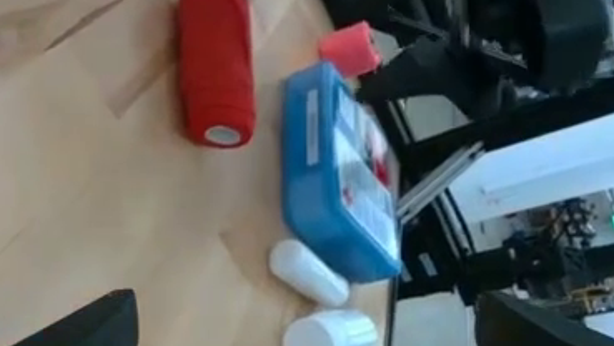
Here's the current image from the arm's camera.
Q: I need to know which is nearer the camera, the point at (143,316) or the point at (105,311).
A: The point at (105,311), I think.
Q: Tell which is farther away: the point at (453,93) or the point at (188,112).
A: The point at (453,93) is further away.
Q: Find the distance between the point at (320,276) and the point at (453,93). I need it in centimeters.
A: It comes to 16 centimetres.
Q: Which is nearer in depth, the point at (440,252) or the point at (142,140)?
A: The nearer one is the point at (142,140).
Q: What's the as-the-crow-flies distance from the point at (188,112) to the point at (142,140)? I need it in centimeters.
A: Roughly 4 centimetres.
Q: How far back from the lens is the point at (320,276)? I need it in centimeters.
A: Close to 38 centimetres.
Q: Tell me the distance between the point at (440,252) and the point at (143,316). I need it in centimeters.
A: The distance is about 68 centimetres.
